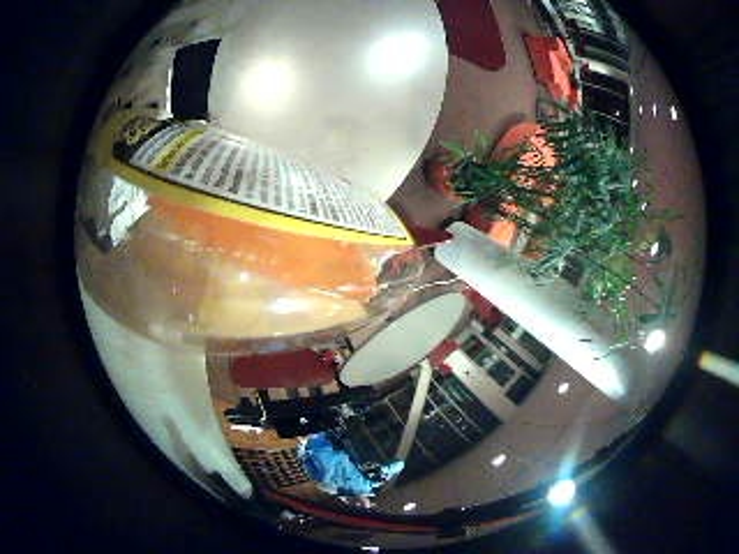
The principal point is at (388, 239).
The scene depth at the spot at pixel column 483, row 245 is 1.42 m.
The scene depth at the spot at pixel column 502, row 231 is 2.01 m.
The scene depth at the spot at pixel column 384, row 331 is 0.70 m.
